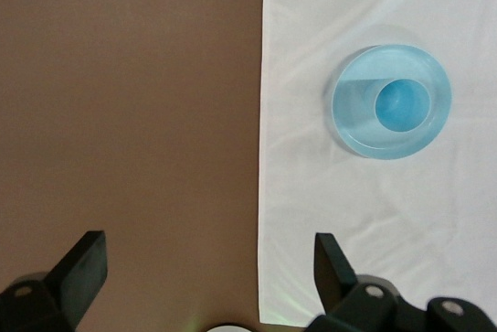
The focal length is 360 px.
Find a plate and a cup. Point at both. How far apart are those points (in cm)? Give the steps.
Plate: pixel (357, 125), depth ≈ 57.1 cm
Cup: pixel (401, 104), depth ≈ 53.4 cm
Gap across the image ≈ 6.3 cm
Depth gap = 57.1 - 53.4 = 3.7 cm
Total distance = sqrt(gap across the image^2 + depth gap^2) = sqrt(6.3^2 + 3.7^2) = 7.3 cm
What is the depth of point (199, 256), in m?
0.643
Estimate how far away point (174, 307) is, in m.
0.669
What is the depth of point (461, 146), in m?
0.574
